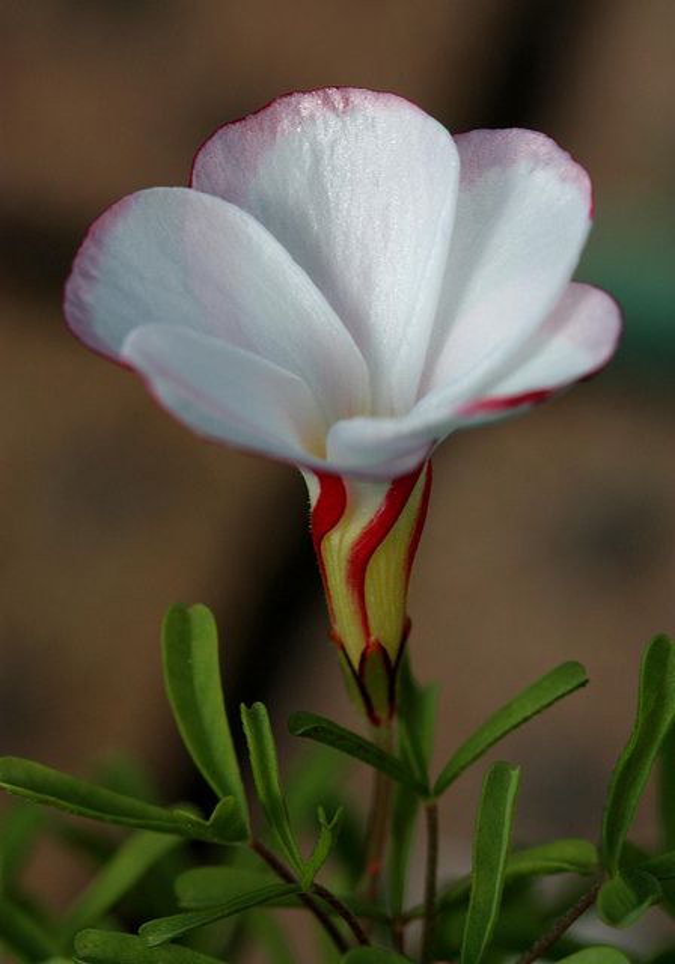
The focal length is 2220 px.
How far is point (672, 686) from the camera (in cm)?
11.6
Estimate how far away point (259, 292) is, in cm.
11.4
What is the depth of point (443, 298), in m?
0.115
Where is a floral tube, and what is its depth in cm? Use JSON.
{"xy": [368, 574], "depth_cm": 11.7}
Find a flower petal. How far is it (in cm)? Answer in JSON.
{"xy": [350, 213], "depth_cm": 11.6}
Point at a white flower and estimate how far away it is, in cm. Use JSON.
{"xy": [350, 288], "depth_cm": 11.7}
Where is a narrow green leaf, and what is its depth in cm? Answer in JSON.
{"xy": [418, 764], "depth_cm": 13.2}
